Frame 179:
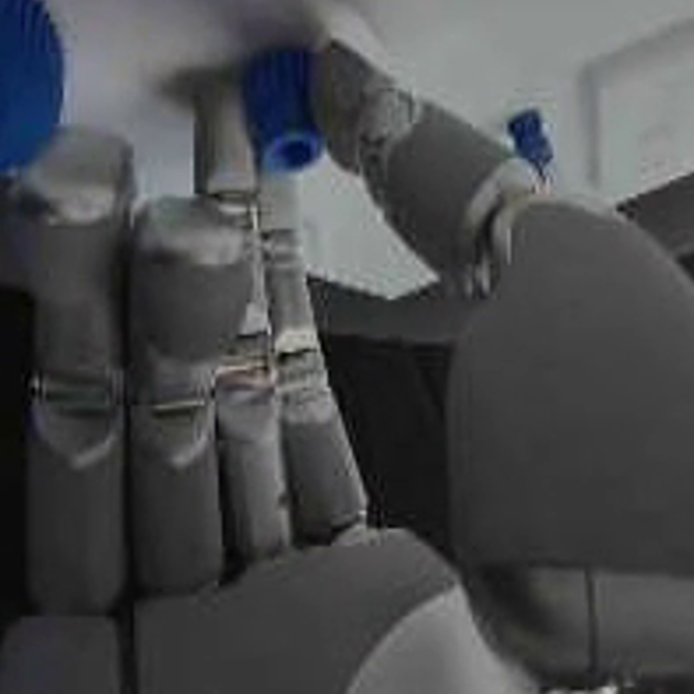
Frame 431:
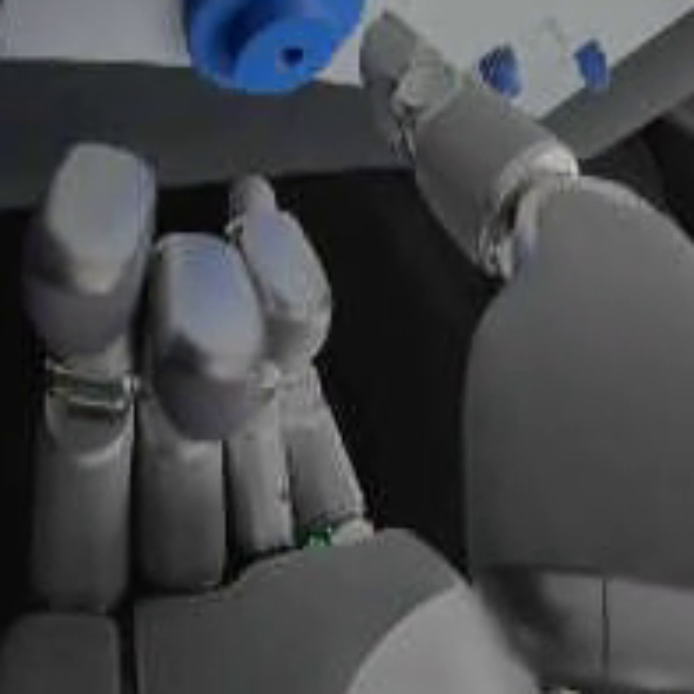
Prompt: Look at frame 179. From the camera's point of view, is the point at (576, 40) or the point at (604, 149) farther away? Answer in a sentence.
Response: Of the point at (604, 149) and the point at (576, 40), the one with the larger depth is the point at (604, 149).

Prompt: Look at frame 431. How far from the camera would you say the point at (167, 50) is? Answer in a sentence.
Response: The point at (167, 50) is at a depth of 14.3 cm.

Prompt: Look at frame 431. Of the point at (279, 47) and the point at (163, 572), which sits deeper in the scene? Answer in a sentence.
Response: In terms of distance to the camera, between the point at (279, 47) and the point at (163, 572) the larger belongs to the point at (279, 47).

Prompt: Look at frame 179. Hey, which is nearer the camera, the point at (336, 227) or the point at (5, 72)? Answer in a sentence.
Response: Of the point at (336, 227) and the point at (5, 72), the camera is closer to the point at (5, 72).

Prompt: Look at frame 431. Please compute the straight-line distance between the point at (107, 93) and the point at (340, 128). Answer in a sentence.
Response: The point at (340, 128) lies at a distance from the point at (107, 93) of about 14.1 cm.

